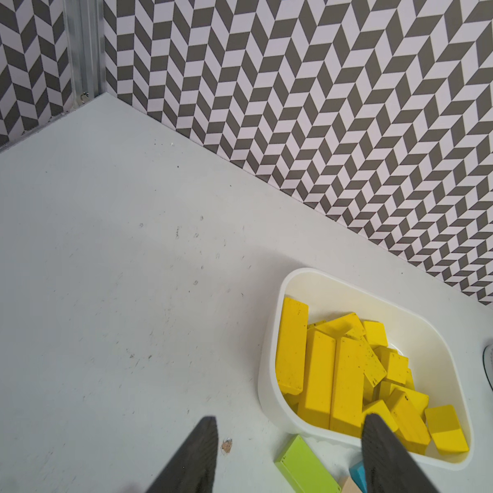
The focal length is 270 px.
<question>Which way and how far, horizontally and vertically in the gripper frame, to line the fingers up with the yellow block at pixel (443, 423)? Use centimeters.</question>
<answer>18.2 centimeters to the right / 19.3 centimeters down</answer>
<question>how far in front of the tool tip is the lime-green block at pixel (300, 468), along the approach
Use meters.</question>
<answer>about 0.087 meters</answer>
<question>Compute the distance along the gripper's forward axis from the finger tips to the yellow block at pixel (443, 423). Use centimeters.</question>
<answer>about 13.1 centimeters</answer>
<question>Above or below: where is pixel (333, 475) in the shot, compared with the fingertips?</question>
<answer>below</answer>
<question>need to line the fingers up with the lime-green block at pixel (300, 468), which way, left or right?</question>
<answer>right</answer>
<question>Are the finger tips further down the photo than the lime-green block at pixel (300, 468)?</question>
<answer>no</answer>
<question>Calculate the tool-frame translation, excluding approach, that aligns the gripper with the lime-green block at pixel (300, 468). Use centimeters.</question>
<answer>2.3 centimeters to the right / 18.8 centimeters down</answer>
